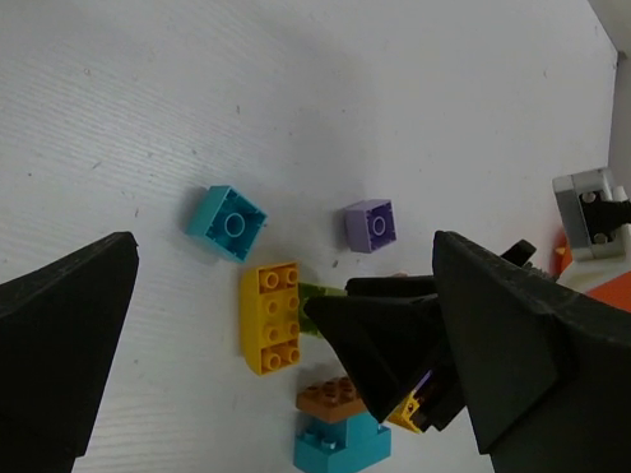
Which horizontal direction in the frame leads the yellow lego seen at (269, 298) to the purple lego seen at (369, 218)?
Right
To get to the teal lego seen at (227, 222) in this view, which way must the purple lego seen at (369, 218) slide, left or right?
Left
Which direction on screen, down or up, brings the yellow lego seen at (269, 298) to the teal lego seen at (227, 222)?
Up
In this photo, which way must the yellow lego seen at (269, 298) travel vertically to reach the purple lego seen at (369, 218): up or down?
Up
